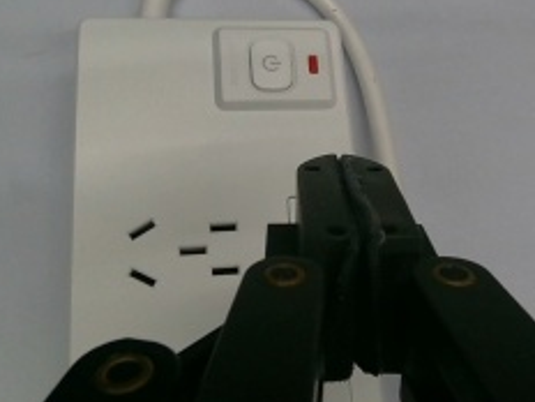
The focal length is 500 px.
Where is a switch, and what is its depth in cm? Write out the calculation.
Pixel: (273, 63)
Edges: (252, 65), (291, 65)
Apparent size = 291 - 252 = 39 px
Physical size ≈ 1.3 cm
Distance = focal length * physical size / apparent size = 500 * 1.3 / 39 = 16.7 cm
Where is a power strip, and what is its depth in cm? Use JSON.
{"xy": [213, 105], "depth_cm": 15.7}
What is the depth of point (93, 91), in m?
0.153
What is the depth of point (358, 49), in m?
0.190
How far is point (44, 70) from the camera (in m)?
0.177
